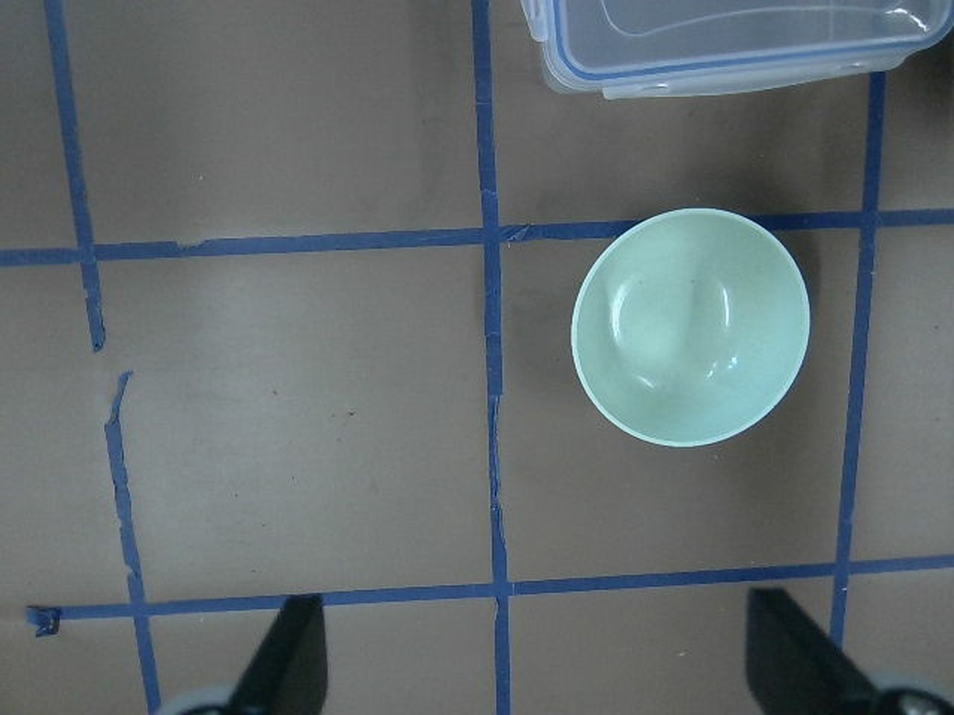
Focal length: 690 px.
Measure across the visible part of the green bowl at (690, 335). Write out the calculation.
True size ≈ 13.7 cm
Opposite edges: (604, 414), (777, 240)
Size in the image = √((777 − 604)² + (414 − 240)²) = 245 px
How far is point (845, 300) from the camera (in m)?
0.45
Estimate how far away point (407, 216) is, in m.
0.43
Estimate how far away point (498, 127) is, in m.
0.42
